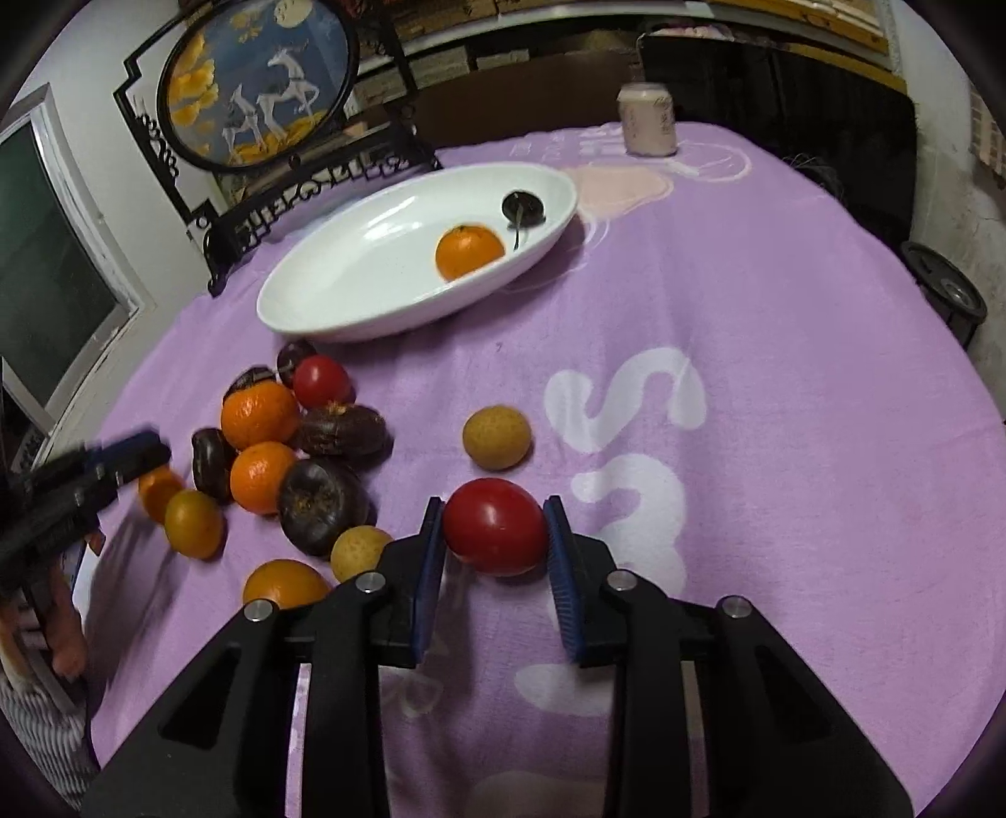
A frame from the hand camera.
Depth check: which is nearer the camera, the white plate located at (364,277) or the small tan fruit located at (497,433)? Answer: The small tan fruit is closest.
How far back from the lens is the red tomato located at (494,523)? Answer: Roughly 4.1 inches from the viewpoint.
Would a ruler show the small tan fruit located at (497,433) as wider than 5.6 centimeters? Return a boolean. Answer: False
